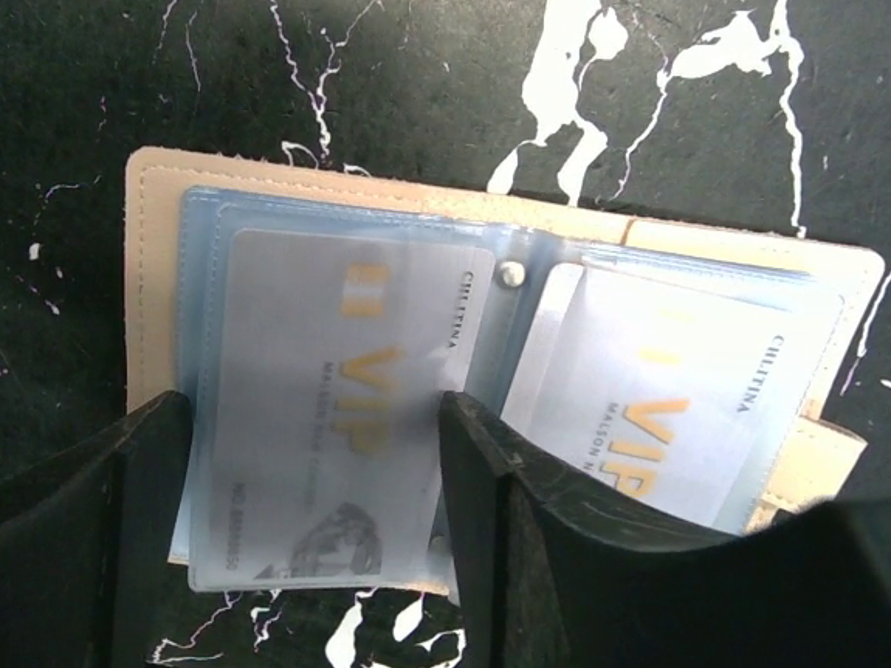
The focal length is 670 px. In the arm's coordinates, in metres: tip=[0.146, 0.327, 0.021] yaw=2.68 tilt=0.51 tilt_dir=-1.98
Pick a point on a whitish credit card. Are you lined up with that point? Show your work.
Whitish credit card: pixel (352, 313)
Spot straight below the gripper: (311, 407)
Gap right in the picture: about 0.010 m
Gap up in the picture: about 0.023 m
Picture right, in the arm's axes = (cos(yaw), sin(yaw)) = (cos(2.68), sin(2.68)) = (-0.895, 0.445)
Picture up, in the arm's axes = (-sin(yaw), cos(yaw)) = (-0.445, -0.895)
Move = gap right * picture right + gap up * picture up = 0.010 * (-0.895, 0.445) + 0.023 * (-0.445, -0.895) = (-0.019, -0.016) m
New position = tip + move = (0.146, 0.327) + (-0.019, -0.016) = (0.127, 0.311) m
Distance to move = sqrt((-0.019)^2 + (-0.016)^2) = 0.025 m
Lined up (within 0.02 m)? 0.025 >= 0.02, so no
